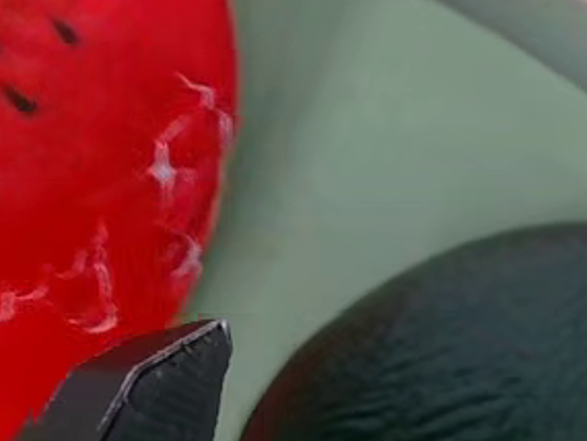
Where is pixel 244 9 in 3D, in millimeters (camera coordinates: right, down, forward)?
(-12, -53, 214)

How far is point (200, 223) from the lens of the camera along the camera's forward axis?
19.1 centimetres

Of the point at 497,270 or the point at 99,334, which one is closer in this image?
the point at 497,270

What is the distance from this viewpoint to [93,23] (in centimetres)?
16.5

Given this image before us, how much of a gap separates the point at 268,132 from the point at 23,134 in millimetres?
61

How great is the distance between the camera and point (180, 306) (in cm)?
18.9

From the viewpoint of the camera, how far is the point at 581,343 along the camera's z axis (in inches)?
5.01

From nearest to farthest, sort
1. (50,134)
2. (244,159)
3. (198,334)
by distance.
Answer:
(198,334), (50,134), (244,159)

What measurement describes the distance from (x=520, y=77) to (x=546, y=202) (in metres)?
0.03

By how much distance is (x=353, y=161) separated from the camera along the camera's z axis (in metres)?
0.19

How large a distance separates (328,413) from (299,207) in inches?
2.93

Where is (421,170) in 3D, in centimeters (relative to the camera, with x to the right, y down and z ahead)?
(2.9, -1.2, 18.5)

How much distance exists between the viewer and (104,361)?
82 millimetres

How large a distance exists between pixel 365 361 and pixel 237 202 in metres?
0.08

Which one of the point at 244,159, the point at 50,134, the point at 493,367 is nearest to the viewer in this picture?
the point at 493,367

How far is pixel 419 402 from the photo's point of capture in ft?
0.39

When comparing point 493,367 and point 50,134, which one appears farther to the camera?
point 50,134

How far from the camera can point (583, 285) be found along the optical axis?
0.13m

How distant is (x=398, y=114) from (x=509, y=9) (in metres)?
0.04

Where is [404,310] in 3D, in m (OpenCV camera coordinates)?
(0.018, 0.014, 0.130)

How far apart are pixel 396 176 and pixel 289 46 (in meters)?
0.04

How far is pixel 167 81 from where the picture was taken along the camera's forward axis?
17.9 cm
